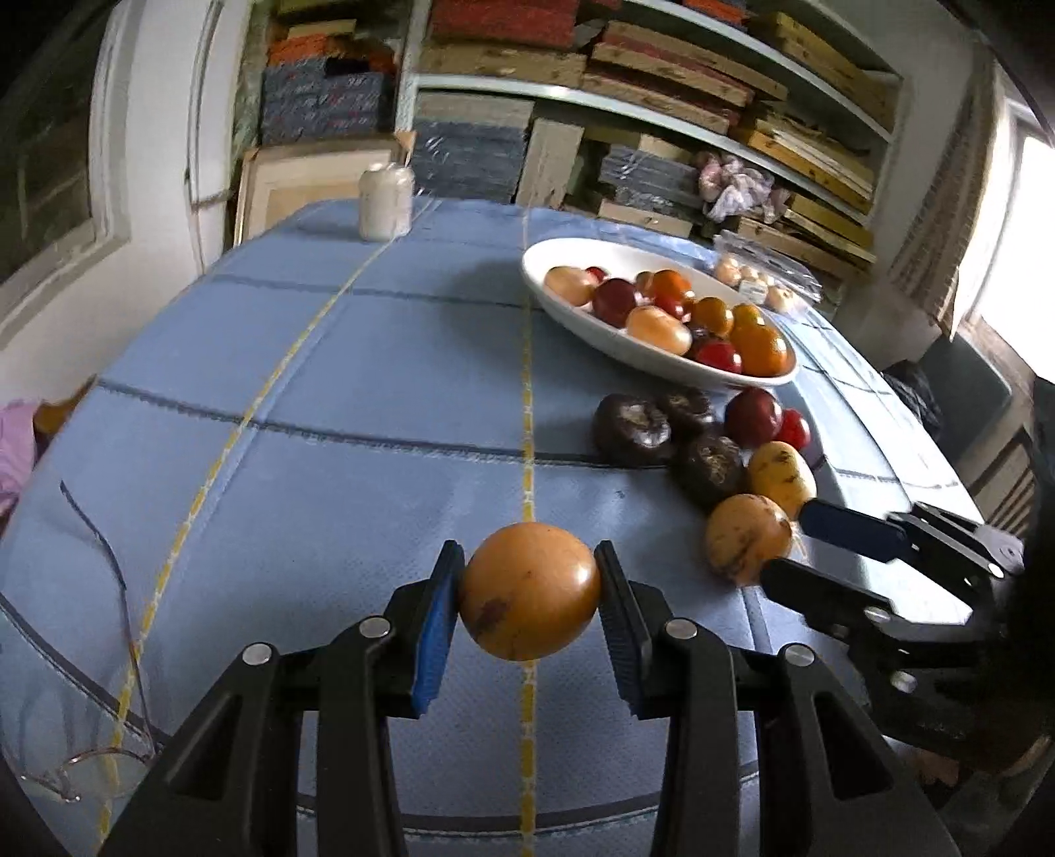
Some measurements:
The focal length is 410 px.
Input: Would the round orange-yellow fruit seen at (529, 591) go between two walls 0.02 meters apart? Yes or no?
Output: no
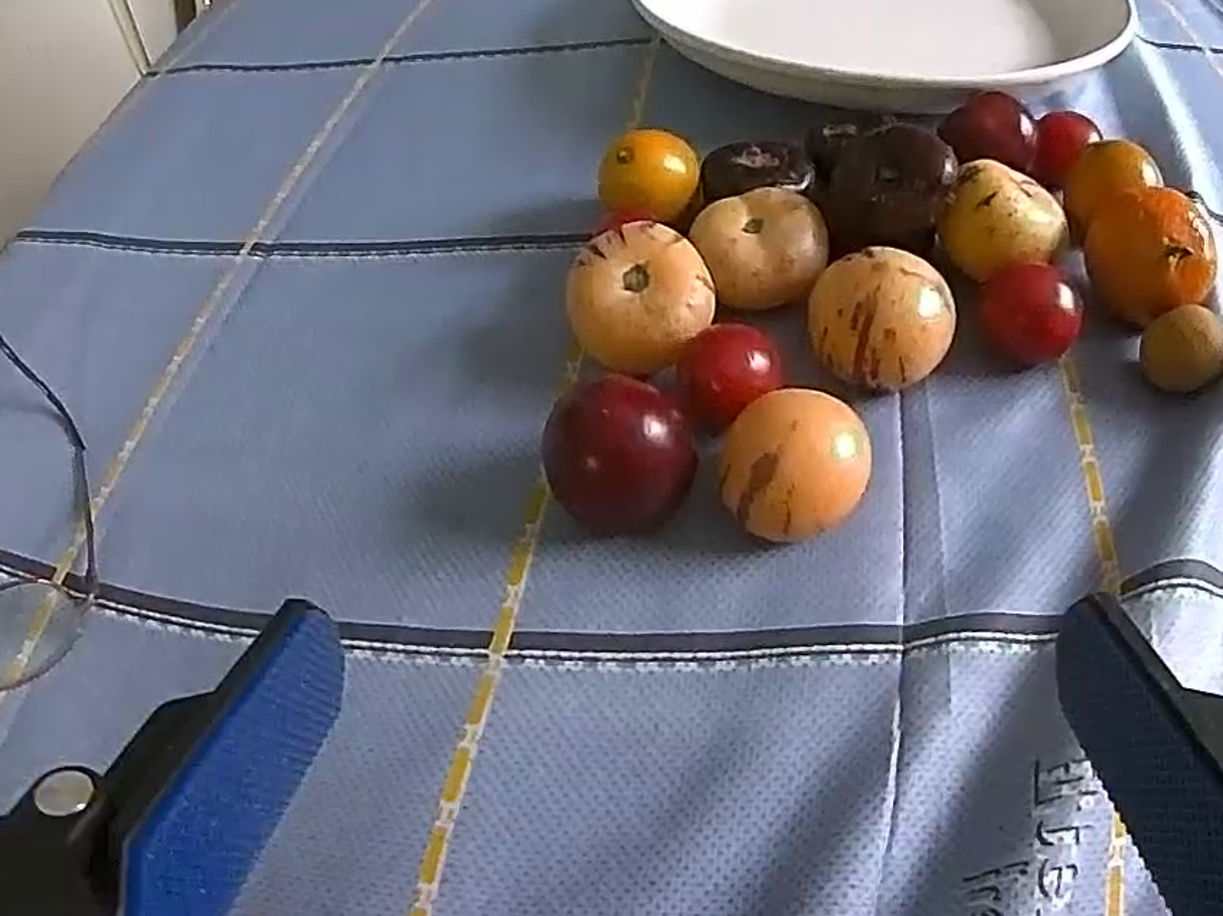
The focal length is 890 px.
Input: Would the red fruit seen at (623, 455) go between two walls 0.08 meters apart? Yes or no?
Output: yes
